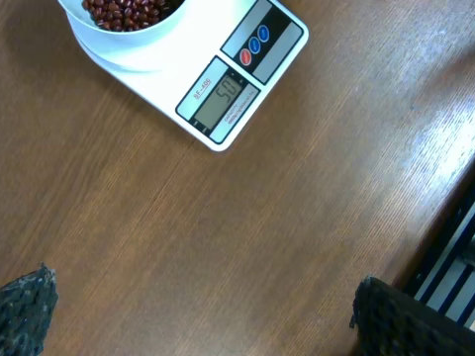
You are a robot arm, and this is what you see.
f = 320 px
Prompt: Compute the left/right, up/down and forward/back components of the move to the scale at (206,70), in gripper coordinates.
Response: Move 0.4 centimeters left, 3.0 centimeters up and 25.0 centimeters forward.

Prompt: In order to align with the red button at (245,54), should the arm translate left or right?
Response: Right.

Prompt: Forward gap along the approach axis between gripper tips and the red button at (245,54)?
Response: Around 26.0 centimeters forward.

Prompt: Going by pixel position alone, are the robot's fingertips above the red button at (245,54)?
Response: Nope.

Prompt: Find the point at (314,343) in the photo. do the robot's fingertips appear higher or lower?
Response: The robot's fingertips are higher in the photo.

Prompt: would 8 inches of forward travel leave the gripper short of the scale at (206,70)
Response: yep

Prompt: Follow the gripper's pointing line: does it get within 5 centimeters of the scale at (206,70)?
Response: yep

